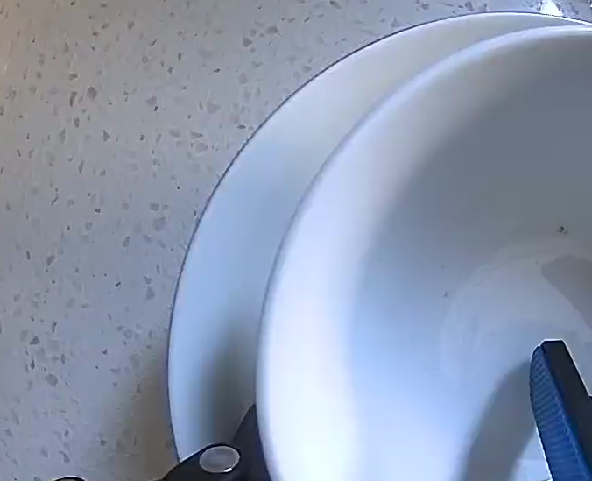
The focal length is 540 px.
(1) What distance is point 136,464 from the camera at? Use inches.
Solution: ~5.7 in.
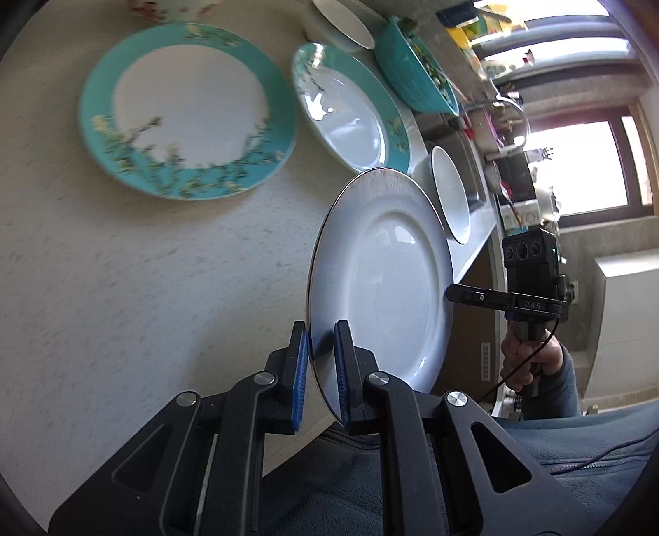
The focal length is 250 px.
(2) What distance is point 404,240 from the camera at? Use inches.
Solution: ~6.7 in.
